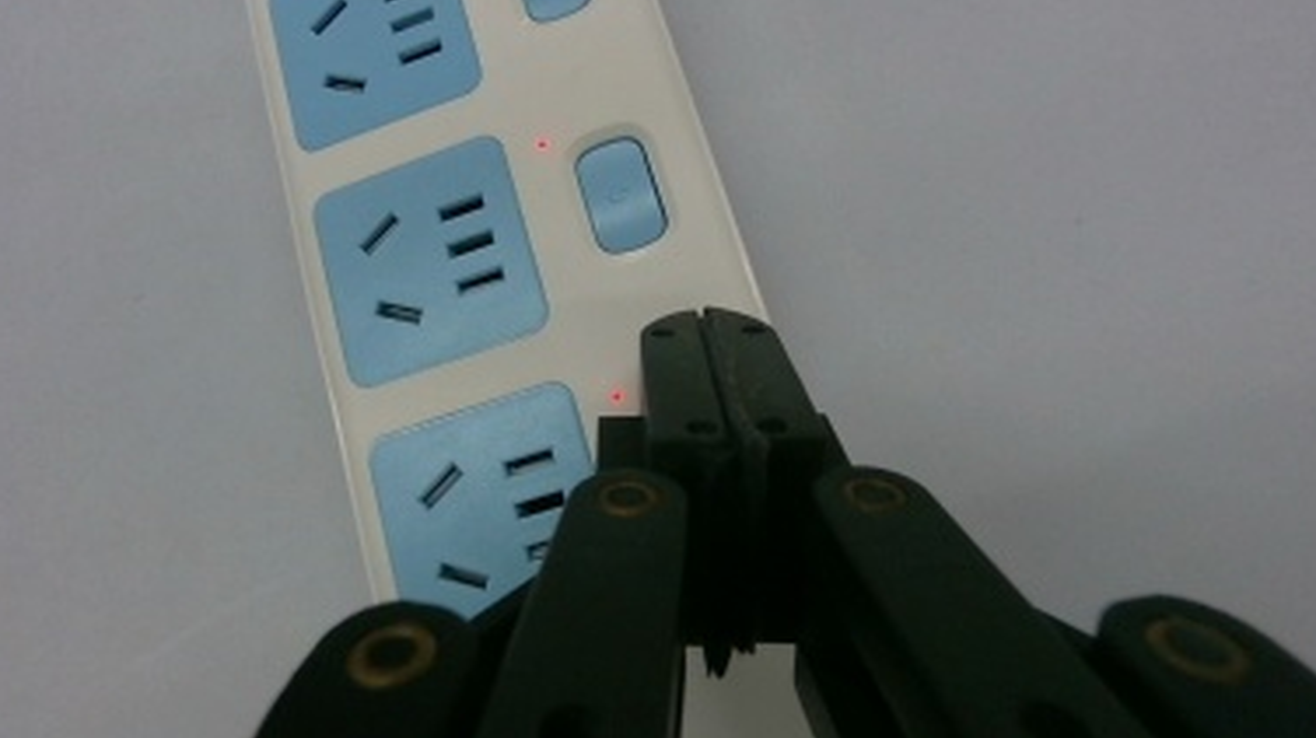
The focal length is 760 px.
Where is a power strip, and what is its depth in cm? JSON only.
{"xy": [512, 218], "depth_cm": 12.1}
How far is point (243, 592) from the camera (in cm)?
14.8
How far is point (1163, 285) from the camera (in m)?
0.130
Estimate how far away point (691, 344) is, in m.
0.091
